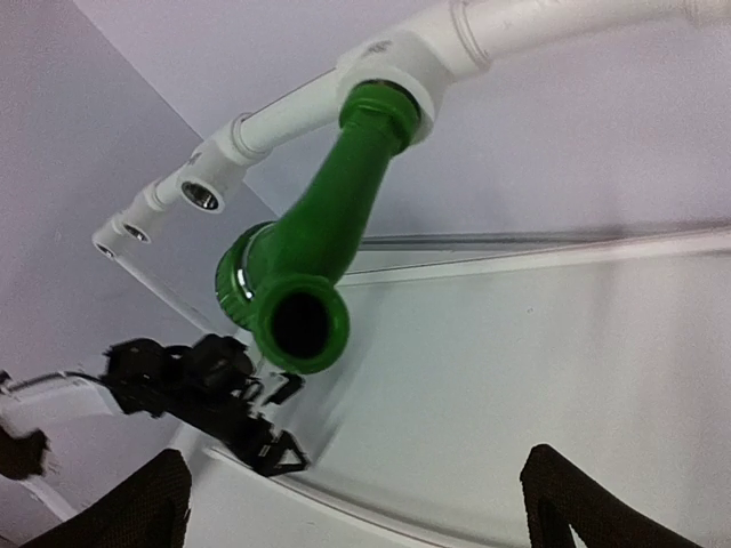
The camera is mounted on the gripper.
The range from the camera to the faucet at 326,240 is ninety-eight millimetres.
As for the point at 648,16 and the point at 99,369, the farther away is the point at 99,369.
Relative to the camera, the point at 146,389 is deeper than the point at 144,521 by three hundred eighteen millimetres.
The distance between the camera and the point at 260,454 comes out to four hundred sixty-four millimetres.
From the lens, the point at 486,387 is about four hundred forty-seven millimetres away.
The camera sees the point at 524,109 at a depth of four hundred six millimetres.
